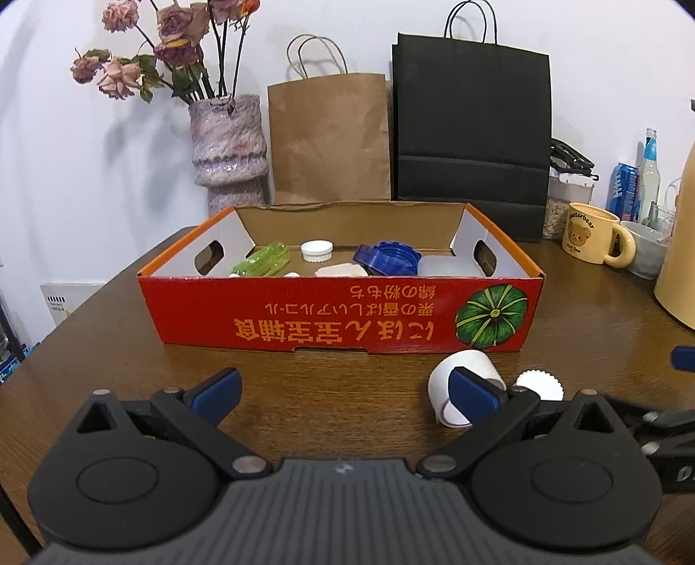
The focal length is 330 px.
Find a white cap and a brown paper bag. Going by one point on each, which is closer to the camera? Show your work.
White cap: pixel (319, 250), depth ≈ 40.9 cm
Brown paper bag: pixel (329, 124), depth ≈ 47.9 cm
Comparison: 40.9 < 47.9
Answer: white cap
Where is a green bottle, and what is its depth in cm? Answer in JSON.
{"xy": [271, 257], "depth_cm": 37.0}
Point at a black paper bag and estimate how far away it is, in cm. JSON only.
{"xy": [471, 107], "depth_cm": 40.4}
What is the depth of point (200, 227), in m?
0.342
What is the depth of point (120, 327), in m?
0.292
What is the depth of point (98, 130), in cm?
54.3
